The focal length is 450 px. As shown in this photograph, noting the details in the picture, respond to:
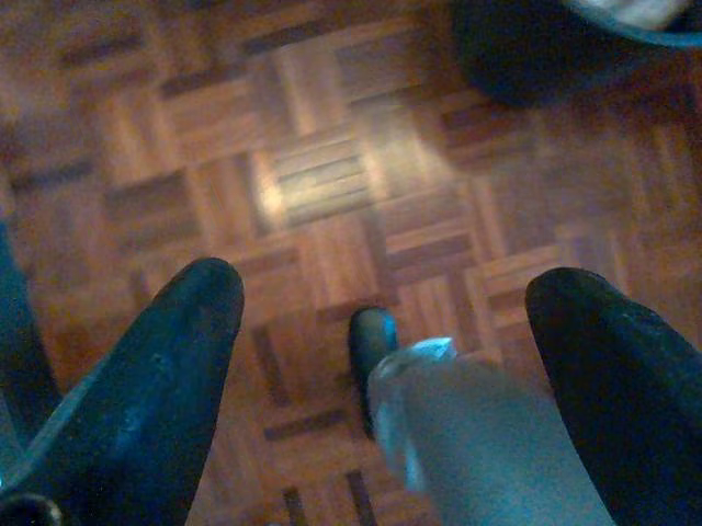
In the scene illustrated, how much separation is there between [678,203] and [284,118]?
23.05 inches

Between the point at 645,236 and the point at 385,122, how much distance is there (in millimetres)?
416

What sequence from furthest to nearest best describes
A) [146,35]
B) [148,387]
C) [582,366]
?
1. [146,35]
2. [582,366]
3. [148,387]

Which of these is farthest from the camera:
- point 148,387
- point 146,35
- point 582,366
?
point 146,35

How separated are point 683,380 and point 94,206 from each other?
688mm

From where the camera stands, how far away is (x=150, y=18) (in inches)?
23.78

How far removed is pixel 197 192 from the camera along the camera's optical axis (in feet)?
2.023

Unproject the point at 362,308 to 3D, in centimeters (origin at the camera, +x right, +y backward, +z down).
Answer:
(1.1, -63.3, 6.0)

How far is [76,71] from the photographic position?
60.3cm

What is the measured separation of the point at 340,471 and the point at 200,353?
0.633 metres

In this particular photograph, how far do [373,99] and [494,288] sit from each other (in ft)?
1.048

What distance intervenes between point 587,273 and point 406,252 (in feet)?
1.783

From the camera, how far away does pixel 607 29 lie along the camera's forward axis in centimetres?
36.2

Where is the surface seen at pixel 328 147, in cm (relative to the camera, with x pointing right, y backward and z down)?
(-3.7, -62.4, -16.7)

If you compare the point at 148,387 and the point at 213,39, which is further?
the point at 213,39

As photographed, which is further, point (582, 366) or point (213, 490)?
point (213, 490)

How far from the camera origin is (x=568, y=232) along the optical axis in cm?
64.3

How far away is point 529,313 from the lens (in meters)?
0.104

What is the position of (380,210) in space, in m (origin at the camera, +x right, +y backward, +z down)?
(0.035, -0.630, -0.078)

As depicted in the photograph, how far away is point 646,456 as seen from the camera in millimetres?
65

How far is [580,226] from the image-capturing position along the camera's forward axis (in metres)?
0.644

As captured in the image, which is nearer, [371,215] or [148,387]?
[148,387]

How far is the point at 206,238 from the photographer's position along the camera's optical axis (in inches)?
24.38
